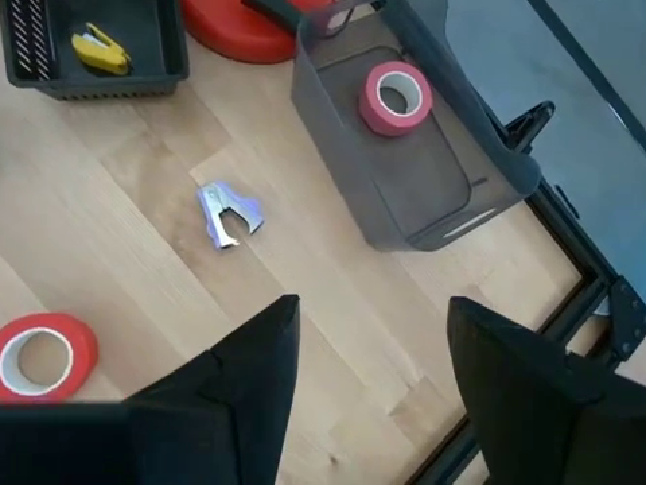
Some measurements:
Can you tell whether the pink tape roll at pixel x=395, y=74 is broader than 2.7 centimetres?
Yes.

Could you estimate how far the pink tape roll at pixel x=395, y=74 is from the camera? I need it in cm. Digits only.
39.1

